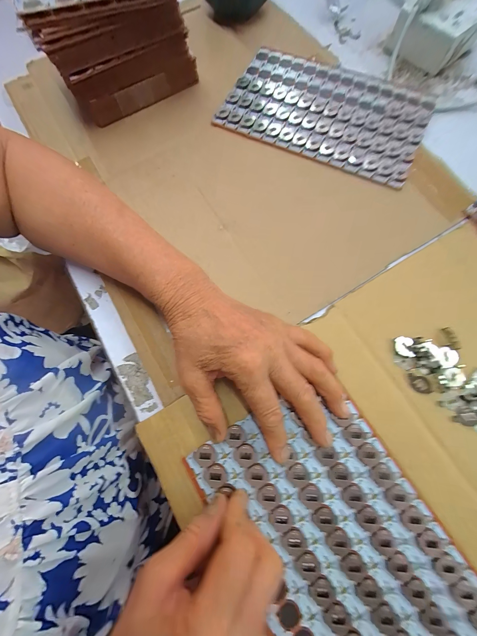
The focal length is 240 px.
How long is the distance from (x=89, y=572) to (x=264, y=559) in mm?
150

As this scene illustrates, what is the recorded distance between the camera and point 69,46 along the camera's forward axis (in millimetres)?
237

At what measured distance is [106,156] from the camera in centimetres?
30.1

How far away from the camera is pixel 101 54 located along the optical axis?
0.823 ft

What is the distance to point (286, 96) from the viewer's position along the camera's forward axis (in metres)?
0.313

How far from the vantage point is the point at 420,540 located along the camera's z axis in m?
0.187

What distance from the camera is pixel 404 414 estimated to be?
218mm

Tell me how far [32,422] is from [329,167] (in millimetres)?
395

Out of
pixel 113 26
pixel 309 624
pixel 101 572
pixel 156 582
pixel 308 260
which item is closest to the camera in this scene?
pixel 156 582

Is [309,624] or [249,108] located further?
[249,108]

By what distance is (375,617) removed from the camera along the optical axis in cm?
17.6

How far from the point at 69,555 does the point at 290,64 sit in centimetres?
58.9

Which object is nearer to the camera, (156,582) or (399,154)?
(156,582)

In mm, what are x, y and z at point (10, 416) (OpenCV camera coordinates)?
(-167, 73, 176)

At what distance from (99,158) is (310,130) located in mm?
269

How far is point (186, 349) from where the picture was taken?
0.622ft

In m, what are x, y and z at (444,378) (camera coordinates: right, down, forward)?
(0.192, 0.057, 0.222)

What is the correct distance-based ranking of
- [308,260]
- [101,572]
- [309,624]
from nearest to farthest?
[309,624] → [101,572] → [308,260]

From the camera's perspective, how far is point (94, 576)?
19.8 cm

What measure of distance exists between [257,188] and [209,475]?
0.323 metres

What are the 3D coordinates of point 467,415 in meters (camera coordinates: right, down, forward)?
(0.203, 0.086, 0.212)

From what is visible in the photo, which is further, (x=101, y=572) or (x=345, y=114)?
(x=345, y=114)

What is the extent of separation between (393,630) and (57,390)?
0.317 m
